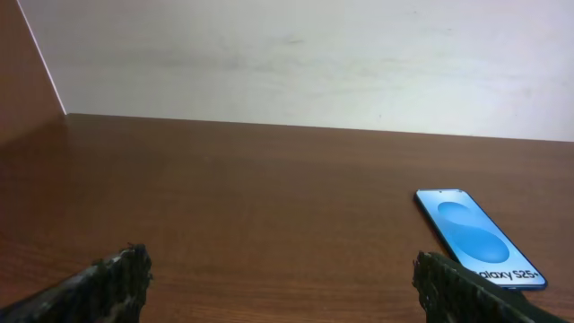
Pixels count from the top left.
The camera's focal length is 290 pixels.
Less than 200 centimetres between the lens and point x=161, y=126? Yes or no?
yes
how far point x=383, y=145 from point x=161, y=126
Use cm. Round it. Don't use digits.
forty-five centimetres
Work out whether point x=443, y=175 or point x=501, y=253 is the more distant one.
point x=443, y=175
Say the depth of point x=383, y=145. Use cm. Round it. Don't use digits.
fifty-six centimetres
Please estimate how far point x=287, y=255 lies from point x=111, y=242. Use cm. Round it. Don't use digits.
twenty centimetres
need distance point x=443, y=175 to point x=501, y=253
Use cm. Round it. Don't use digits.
seventeen centimetres
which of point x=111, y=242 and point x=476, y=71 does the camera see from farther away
point x=476, y=71
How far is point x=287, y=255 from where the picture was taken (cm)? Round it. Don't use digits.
thirty-two centimetres
